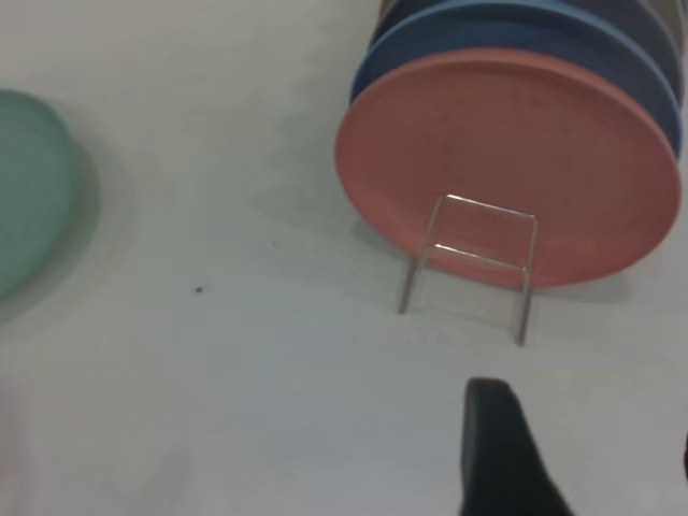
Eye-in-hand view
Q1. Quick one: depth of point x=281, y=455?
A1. 43.2 cm.

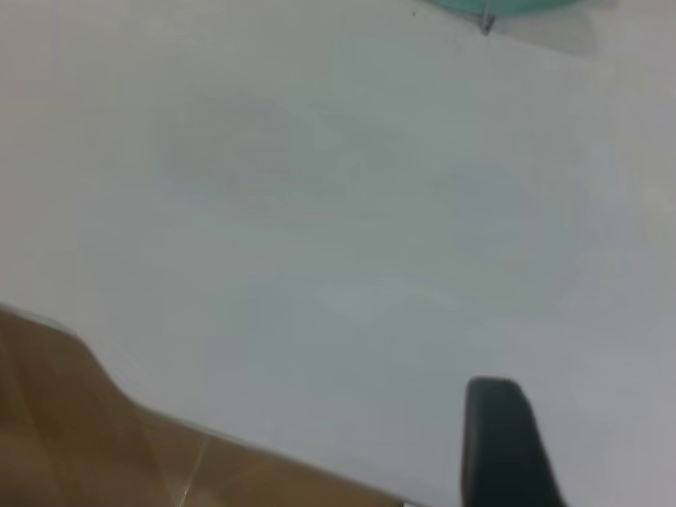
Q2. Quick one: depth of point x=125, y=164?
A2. 44.0 cm.

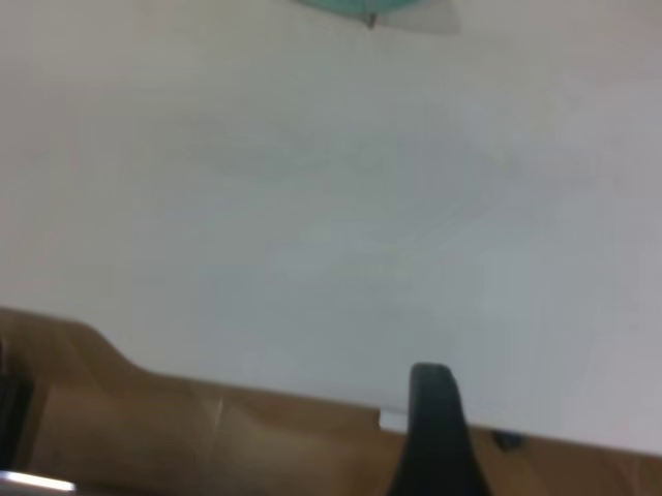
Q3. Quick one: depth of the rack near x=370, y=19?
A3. 47.7 cm.

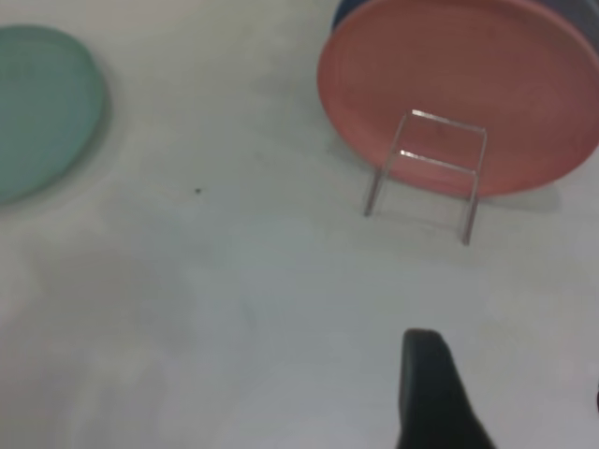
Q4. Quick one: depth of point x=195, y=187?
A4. 51.0 cm.

